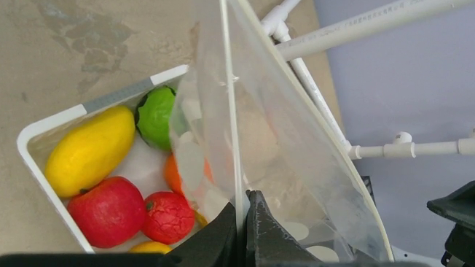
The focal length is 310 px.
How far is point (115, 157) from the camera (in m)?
0.352
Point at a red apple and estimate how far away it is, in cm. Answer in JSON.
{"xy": [107, 209], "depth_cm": 32.0}
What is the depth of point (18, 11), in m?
0.340
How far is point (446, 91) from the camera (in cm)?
68.0
